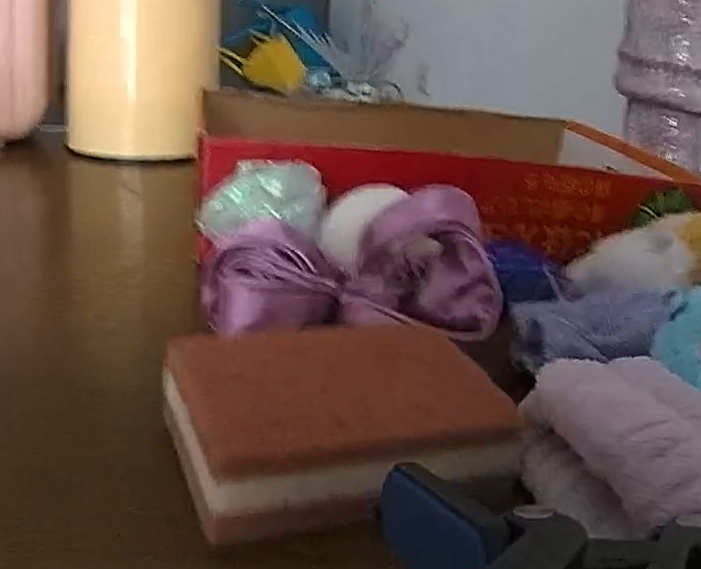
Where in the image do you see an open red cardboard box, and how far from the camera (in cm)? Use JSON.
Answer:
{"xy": [531, 195], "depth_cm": 41.7}

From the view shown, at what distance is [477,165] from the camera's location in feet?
1.325

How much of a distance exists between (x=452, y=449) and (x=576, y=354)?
93 mm

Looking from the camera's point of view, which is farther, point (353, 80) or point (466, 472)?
point (353, 80)

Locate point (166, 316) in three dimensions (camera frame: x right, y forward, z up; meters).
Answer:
(-0.084, 0.332, -0.015)

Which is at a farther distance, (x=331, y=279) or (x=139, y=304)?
(x=139, y=304)

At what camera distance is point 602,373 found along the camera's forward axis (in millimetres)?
211

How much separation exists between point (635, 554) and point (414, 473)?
0.183ft

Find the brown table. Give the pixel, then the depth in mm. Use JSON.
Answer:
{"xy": [3, 320], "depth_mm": 304}

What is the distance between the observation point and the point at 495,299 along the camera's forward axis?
0.937ft

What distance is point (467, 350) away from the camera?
333mm

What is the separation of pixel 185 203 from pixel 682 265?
1.070 ft

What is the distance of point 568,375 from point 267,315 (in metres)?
0.124

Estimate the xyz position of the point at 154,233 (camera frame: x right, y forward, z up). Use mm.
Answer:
(-119, 442, 31)

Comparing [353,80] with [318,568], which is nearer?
[318,568]

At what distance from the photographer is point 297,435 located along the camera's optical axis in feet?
0.649

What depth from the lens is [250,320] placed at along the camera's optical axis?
28.7 centimetres

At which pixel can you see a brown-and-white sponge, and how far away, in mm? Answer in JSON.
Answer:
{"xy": [332, 421], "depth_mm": 207}

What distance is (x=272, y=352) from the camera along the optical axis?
0.238 metres

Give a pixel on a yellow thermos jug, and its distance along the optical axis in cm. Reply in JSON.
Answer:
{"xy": [143, 1], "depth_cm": 57.3}

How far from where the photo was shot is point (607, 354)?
0.940ft
